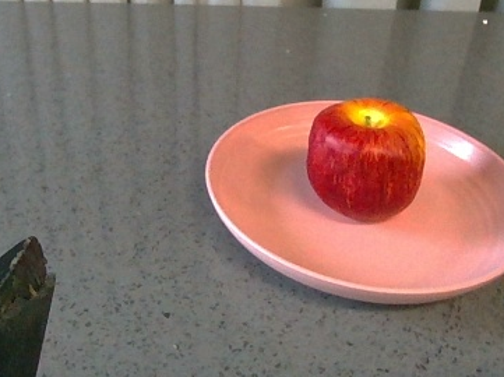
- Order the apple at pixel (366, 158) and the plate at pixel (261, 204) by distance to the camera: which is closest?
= apple
